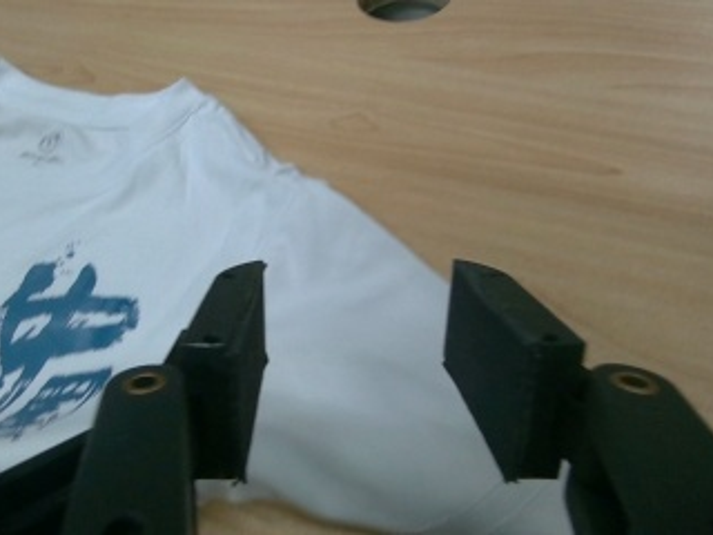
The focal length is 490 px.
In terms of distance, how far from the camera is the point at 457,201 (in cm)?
18.0

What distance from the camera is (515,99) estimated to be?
0.207 m

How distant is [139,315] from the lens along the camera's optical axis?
16.4cm

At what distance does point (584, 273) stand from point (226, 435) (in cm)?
13.1

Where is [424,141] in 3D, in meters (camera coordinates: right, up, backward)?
(0.027, 0.051, -0.198)

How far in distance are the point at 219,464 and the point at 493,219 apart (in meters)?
0.132

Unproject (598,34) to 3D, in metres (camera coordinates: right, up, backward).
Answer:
(0.107, 0.104, -0.225)

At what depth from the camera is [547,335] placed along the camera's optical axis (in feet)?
0.245

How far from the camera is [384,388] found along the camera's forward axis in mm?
145

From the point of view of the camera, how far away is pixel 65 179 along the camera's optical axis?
0.202 metres

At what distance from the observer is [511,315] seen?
81 mm

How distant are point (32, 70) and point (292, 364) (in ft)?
0.762

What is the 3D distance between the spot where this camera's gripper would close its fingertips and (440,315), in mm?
52

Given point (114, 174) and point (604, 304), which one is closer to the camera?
point (604, 304)

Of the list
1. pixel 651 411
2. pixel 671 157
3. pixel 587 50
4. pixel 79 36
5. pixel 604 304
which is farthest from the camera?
pixel 79 36

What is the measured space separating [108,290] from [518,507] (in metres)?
0.149

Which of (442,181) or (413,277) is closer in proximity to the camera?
(413,277)

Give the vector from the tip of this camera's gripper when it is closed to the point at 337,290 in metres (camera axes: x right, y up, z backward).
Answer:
(-0.006, -0.001, -0.051)

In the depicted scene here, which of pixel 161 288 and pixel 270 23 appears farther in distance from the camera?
pixel 270 23

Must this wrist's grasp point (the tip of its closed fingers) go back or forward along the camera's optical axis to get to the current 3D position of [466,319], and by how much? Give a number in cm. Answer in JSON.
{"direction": "back", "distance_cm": 1.9}

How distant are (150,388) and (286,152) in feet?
0.496

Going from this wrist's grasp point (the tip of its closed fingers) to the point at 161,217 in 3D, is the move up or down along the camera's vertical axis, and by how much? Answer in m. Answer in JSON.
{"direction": "up", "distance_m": 0.026}

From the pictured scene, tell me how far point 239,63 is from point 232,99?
0.027m

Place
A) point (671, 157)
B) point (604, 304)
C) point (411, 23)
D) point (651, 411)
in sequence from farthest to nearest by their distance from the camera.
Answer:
1. point (411, 23)
2. point (671, 157)
3. point (604, 304)
4. point (651, 411)

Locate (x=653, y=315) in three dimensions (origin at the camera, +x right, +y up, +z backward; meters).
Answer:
(0.089, -0.014, -0.152)

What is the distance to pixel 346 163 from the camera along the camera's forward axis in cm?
19.4

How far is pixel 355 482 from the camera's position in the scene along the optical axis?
133 mm
